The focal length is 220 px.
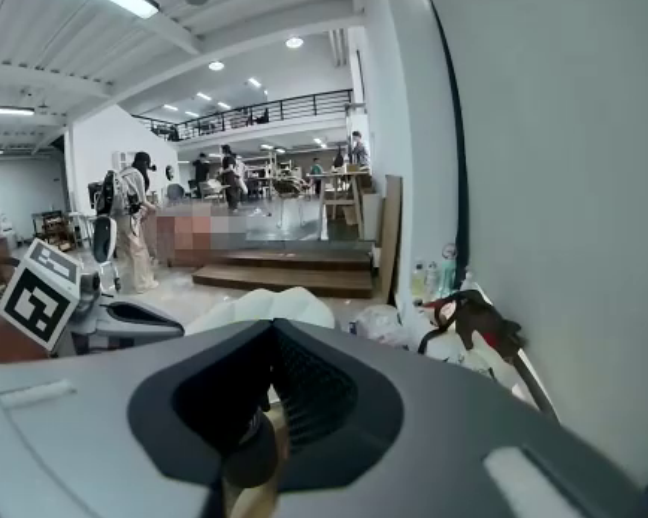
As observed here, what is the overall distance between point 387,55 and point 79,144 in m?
5.359

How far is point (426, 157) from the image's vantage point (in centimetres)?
106.5

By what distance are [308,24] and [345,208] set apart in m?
2.289

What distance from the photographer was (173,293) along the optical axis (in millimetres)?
2036

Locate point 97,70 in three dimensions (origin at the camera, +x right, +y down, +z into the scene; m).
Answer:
(-2.991, -2.451, 1.403)

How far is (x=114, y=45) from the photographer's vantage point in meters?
1.129

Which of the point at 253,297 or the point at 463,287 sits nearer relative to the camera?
the point at 463,287

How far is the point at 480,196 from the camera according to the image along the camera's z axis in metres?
0.946

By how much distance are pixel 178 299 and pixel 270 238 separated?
4.260 feet

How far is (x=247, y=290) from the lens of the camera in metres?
2.139

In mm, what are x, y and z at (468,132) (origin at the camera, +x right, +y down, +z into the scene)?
(716, -559, 917)

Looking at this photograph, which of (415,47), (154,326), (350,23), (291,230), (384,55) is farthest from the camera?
(291,230)

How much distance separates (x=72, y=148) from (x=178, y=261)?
349.3 centimetres

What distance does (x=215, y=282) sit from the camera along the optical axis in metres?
2.182

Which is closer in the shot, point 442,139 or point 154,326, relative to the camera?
point 154,326

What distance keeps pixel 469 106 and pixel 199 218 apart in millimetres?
2640

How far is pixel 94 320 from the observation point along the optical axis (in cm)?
15.6

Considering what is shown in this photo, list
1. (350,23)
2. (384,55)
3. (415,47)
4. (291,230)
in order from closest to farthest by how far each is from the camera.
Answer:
(415,47), (384,55), (350,23), (291,230)

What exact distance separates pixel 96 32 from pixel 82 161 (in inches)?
120.34

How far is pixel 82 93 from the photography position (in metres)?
1.679

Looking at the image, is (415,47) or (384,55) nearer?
(415,47)

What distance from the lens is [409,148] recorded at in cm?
108.6

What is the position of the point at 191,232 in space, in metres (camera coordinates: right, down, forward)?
(-1.514, -0.270, 2.314)
